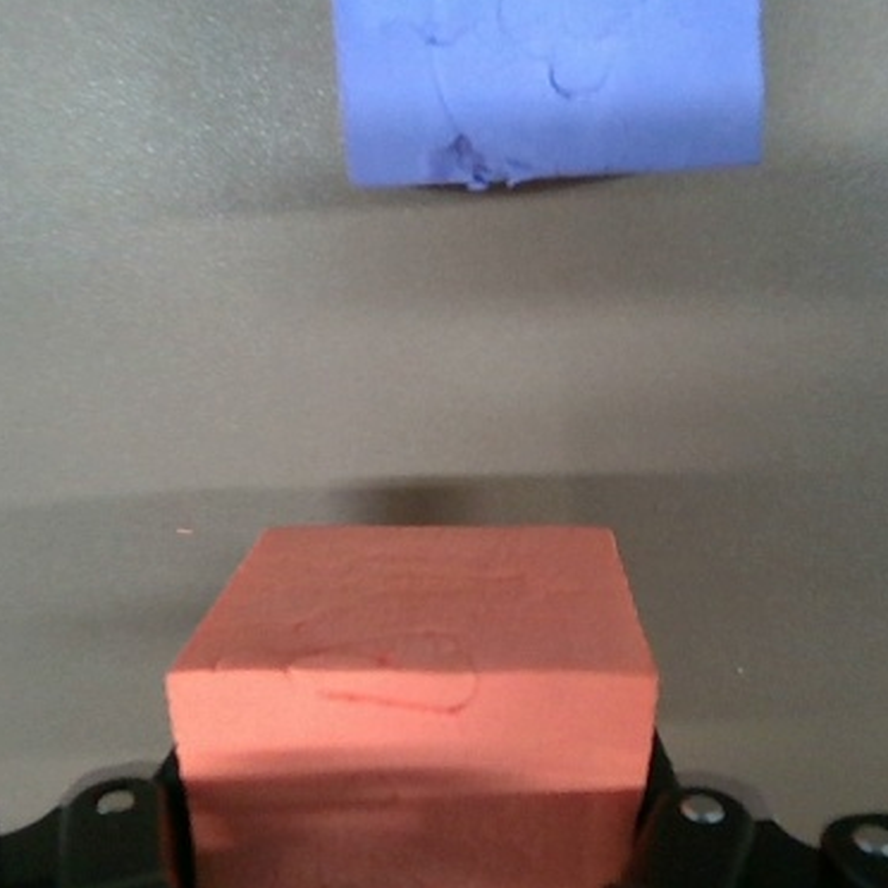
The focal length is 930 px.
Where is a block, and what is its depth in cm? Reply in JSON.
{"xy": [411, 710], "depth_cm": 11.7}
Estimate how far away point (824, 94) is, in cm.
19.0
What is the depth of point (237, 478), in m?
0.207
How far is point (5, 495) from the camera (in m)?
0.207
